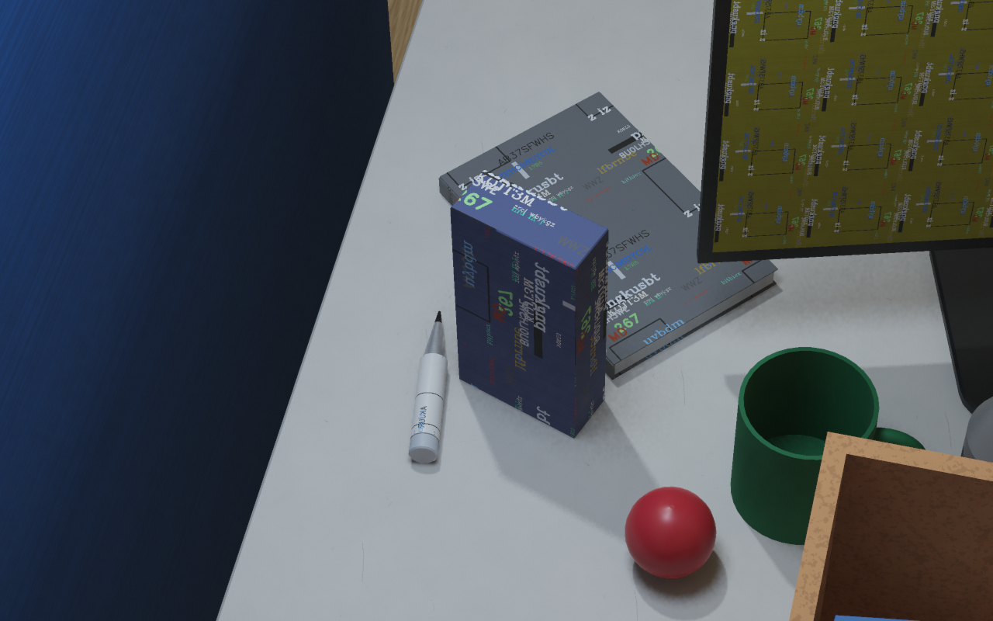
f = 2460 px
How far does the mug at pixel <797, 423> lie from the point of view of this shot? I need it in metres. Answer in JSON. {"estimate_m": 1.59}
Which is farther away in this picture, the box at pixel <530, 302> or the spot at <360, 154>? Answer in JSON. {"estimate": "spot at <360, 154>"}
how far away is the spot at <699, 126> from the camera in this shot
I need it in metres. Answer in JSON. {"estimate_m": 1.78}
